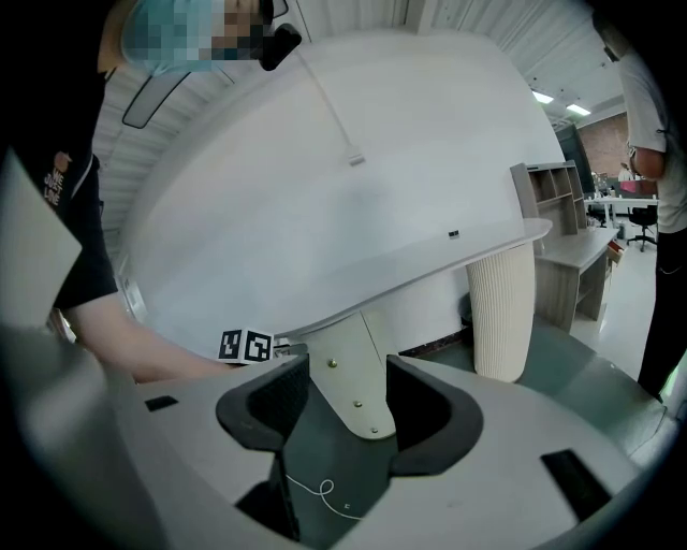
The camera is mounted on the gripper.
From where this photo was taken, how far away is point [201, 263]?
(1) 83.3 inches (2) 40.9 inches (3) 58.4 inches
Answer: 2
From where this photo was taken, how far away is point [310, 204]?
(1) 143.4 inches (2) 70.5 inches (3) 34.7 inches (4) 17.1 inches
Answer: 3
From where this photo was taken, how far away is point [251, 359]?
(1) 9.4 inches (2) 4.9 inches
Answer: 1
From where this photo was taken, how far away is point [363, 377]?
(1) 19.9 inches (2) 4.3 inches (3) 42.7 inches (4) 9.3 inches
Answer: 1
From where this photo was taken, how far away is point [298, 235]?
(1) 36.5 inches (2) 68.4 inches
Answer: 1
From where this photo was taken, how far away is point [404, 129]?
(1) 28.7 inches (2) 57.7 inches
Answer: 1
